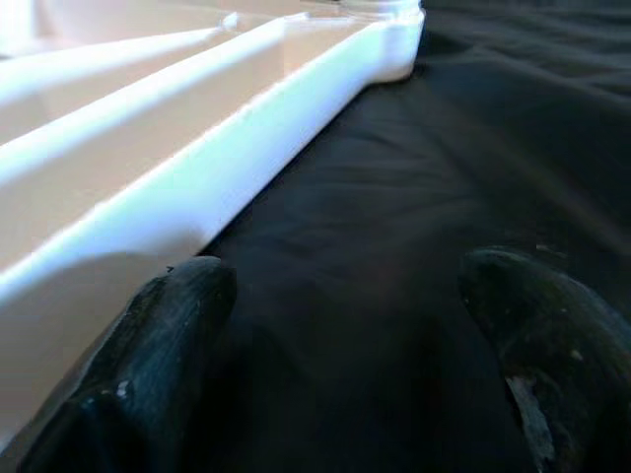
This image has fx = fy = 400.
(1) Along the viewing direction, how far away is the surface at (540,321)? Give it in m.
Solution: 0.068 m.
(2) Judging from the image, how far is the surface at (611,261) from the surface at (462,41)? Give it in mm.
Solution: 231 mm.
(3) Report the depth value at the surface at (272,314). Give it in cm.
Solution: 11.9 cm.
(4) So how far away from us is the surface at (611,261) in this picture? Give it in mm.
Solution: 131 mm.
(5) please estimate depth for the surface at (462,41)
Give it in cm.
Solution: 30.2 cm.
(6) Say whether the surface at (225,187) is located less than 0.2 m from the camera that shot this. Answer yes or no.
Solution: Yes.
